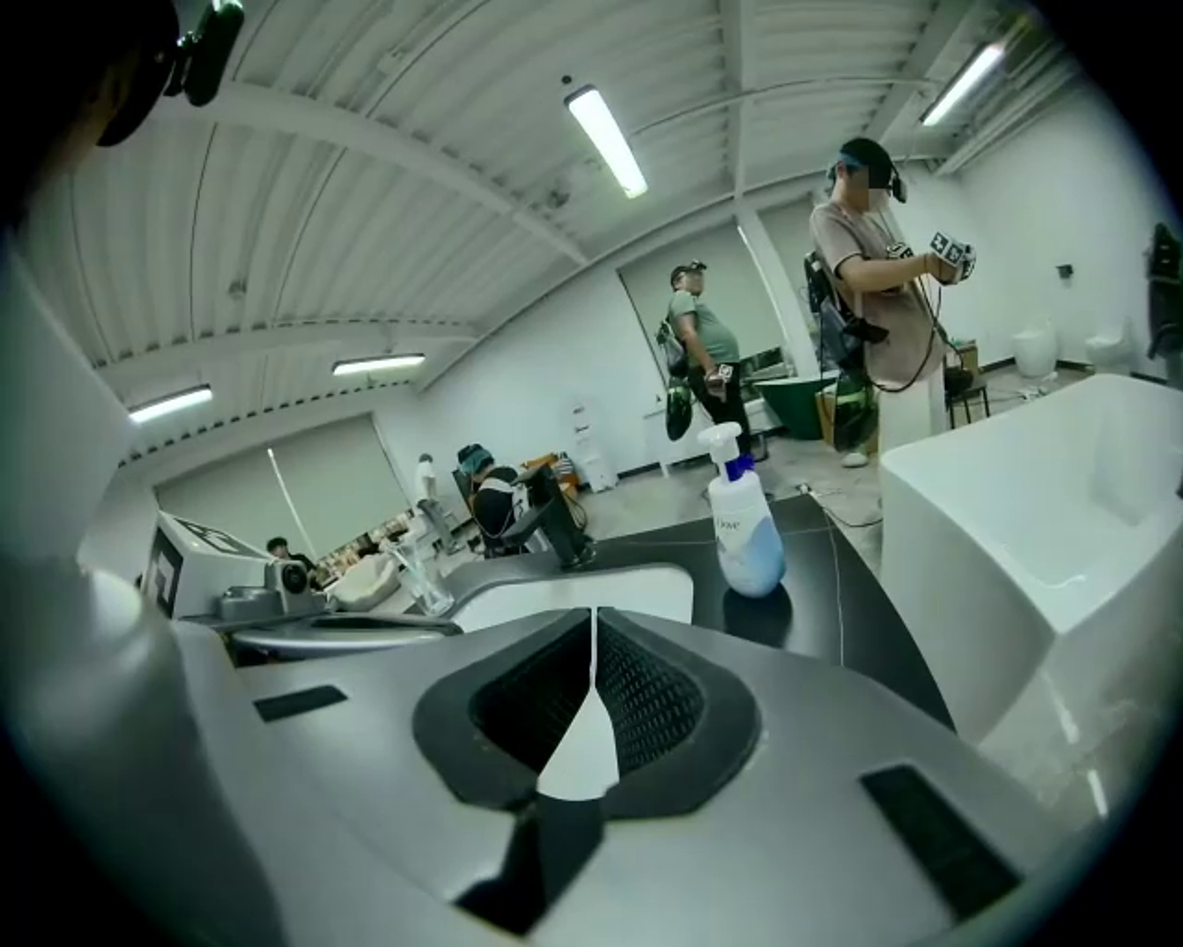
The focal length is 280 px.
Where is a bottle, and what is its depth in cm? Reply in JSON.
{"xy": [745, 518], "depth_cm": 22.0}
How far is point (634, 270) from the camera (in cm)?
298.6
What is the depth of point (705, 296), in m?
2.843
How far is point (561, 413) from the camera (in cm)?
381.8
